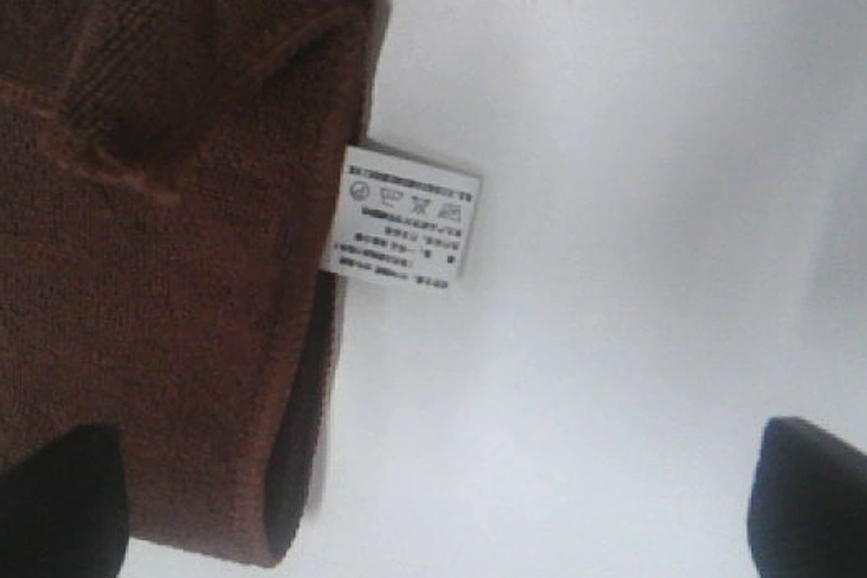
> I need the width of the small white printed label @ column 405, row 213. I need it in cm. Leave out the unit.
2.6
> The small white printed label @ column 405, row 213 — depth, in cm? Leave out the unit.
16.0
